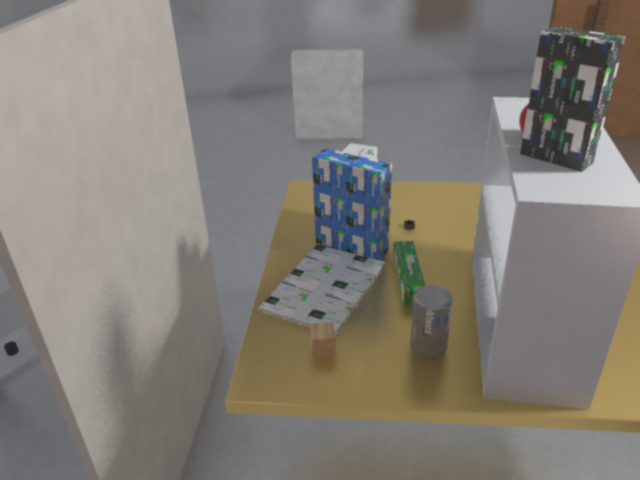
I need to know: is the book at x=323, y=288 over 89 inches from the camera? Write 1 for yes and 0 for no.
0

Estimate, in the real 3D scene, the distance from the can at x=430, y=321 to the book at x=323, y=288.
11.2 inches

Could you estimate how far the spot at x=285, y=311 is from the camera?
43.8 inches

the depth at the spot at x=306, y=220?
56.1 inches

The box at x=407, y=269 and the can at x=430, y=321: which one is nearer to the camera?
The can

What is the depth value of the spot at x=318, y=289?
46.0 inches

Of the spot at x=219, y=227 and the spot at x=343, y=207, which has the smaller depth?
The spot at x=343, y=207

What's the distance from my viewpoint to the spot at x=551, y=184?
30.1 inches

